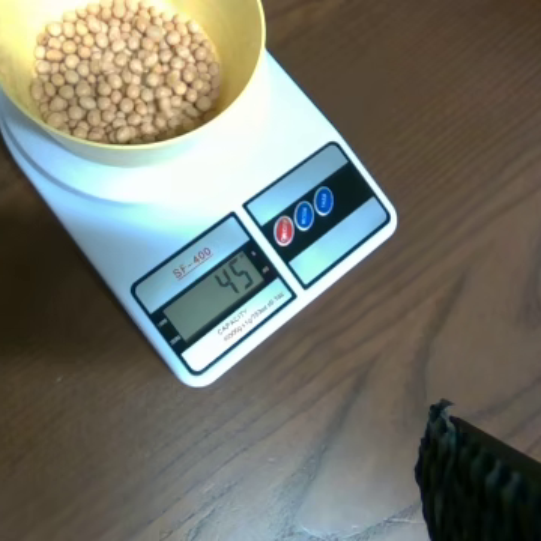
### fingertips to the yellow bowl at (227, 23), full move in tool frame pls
Right 1.3 cm, up 7.7 cm, forward 18.6 cm

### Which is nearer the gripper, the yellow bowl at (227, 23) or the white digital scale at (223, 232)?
The white digital scale

